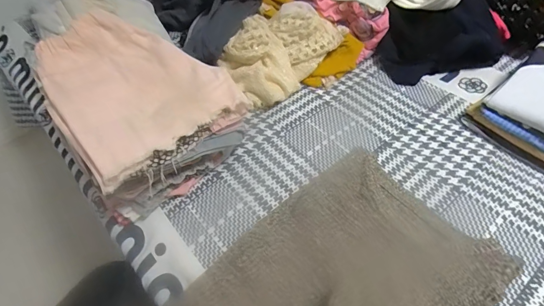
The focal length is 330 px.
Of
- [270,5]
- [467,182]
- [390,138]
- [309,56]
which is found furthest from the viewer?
[270,5]

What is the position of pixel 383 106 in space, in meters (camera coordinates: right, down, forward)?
(0.245, -0.102, 0.734)

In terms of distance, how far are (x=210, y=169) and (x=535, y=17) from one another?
0.789 m

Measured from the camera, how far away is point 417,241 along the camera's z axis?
0.523 metres

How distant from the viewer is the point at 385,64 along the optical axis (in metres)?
0.824

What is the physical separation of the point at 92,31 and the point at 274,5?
17.84 inches

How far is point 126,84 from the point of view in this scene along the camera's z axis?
61.5 centimetres

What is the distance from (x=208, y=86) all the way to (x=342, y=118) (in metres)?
0.294

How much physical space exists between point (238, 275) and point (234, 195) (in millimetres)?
147

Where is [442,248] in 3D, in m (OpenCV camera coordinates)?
(0.262, 0.148, 0.517)

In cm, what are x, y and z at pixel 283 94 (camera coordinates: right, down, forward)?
(2.5, -12.7, 71.8)

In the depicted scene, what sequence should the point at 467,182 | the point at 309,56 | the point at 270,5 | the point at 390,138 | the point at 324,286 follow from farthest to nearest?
the point at 270,5, the point at 309,56, the point at 390,138, the point at 467,182, the point at 324,286

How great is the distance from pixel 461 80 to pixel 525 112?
19.6 cm

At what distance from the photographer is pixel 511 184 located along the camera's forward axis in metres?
0.598

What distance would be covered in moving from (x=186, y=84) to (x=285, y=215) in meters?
0.297

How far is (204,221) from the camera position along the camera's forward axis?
1.897ft

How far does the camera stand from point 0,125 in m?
1.229

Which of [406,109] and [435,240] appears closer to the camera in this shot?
[435,240]

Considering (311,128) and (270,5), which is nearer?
(311,128)

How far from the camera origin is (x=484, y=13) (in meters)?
0.755

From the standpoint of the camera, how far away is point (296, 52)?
745 mm

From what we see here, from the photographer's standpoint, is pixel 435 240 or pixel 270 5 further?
pixel 270 5

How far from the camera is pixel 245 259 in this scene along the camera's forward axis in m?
0.515
